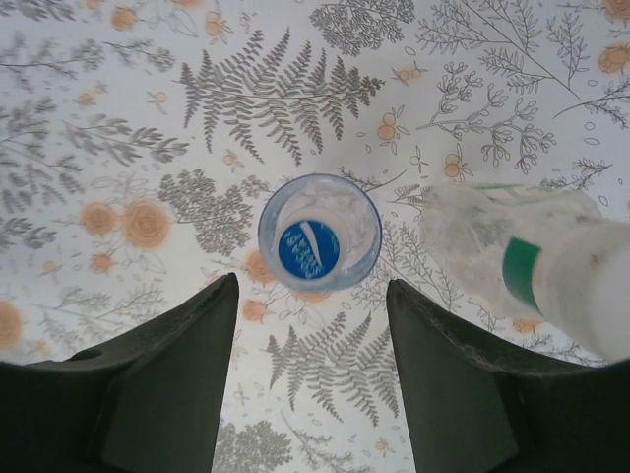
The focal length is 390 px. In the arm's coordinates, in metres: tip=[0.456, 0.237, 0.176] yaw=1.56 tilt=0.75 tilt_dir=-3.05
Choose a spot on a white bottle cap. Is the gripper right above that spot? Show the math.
White bottle cap: pixel (311, 245)
Where the gripper would land: (313, 281)
Offset right in the picture ≈ 0.000 m
Offset up in the picture ≈ 0.014 m
Picture right, in the arm's axes = (cos(yaw), sin(yaw)) = (cos(1.56), sin(1.56)) = (0.011, 1.000)
Picture up, in the arm's axes = (-sin(yaw), cos(yaw)) = (-1.000, 0.011)
Move = offset right * picture right + offset up * picture up = 0.000 * (0.011, 1.000) + 0.014 * (-1.000, 0.011) = (-0.014, 0.000) m
Target = tip + move = (0.456, 0.237) + (-0.014, 0.000) = (0.442, 0.237) m
Length of the move = sqrt((-0.014)^2 + 0.000^2) = 0.014 m
Lined up (within 0.02 m)? 0.014 < 0.02, so yes
